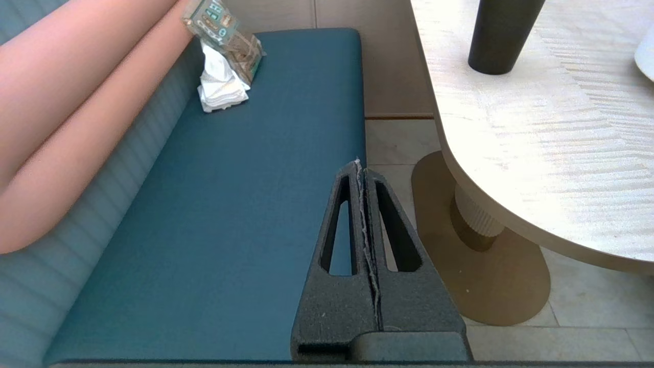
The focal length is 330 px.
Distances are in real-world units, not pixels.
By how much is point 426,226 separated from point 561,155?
82.7 cm

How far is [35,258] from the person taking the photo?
49.5 centimetres

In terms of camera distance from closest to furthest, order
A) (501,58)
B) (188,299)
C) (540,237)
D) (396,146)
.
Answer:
(540,237) → (501,58) → (188,299) → (396,146)

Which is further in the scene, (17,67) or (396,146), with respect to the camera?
(396,146)

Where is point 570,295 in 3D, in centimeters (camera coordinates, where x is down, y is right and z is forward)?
(32.1, 73.7, 100.2)

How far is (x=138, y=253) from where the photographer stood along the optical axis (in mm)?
632

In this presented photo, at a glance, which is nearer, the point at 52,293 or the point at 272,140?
the point at 52,293

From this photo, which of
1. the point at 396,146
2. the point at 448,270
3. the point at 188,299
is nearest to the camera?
the point at 188,299

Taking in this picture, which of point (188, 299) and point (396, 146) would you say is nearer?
point (188, 299)

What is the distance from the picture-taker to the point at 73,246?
56.4 cm

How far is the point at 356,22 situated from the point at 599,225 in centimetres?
123.9

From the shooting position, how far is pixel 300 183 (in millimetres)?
731

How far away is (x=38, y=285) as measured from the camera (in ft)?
1.647

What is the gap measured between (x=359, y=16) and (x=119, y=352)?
1287mm

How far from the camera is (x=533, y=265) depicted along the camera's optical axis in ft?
3.390

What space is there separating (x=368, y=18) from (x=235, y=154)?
85.1 cm

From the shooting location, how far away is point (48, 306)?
0.519 meters

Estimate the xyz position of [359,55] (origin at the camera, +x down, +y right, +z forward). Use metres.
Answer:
(-0.469, 0.110, 1.166)

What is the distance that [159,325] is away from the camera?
0.536 meters

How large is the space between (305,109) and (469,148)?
62.5cm

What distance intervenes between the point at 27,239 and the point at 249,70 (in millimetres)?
732

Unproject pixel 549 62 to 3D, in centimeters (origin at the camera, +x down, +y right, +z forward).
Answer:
(-18.4, 32.0, 47.7)

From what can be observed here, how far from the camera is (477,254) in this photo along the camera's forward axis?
106.7cm
